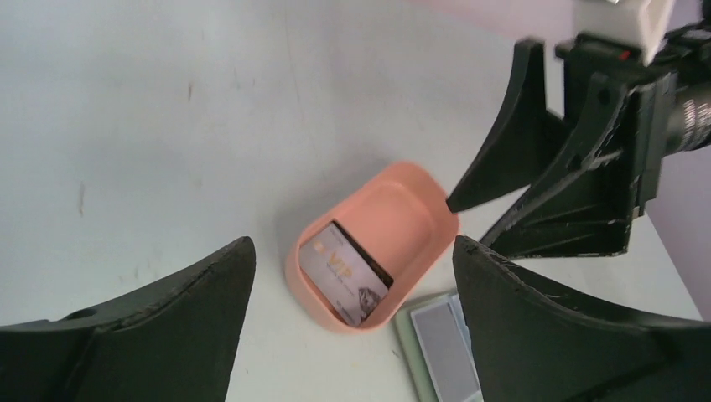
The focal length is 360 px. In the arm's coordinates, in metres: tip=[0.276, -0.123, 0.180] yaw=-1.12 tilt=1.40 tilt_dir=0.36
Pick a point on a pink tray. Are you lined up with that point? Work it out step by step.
Pink tray: at (396, 217)
Where the gripper would land if lowered vertically: (258, 319)
Offset right in the image ≈ 0.132 m
Offset up in the image ≈ 0.115 m
Image right, in the arm's axes = (cos(yaw), sin(yaw)) = (cos(-1.12), sin(-1.12)) = (0.436, -0.900)
Image up, in the arm's axes = (-sin(yaw), cos(yaw)) = (0.900, 0.436)
Move = offset right × image right + offset up × image up = 0.132 × (0.436, -0.900) + 0.115 × (0.900, 0.436) = (0.161, -0.069) m
Target = tip + move = (0.276, -0.123) + (0.161, -0.069) = (0.437, -0.192) m
Distance to move = √(0.161² + (-0.069)²) = 0.175 m
Lined up (within 0.02 m)? 0.175 ≥ 0.02, so no
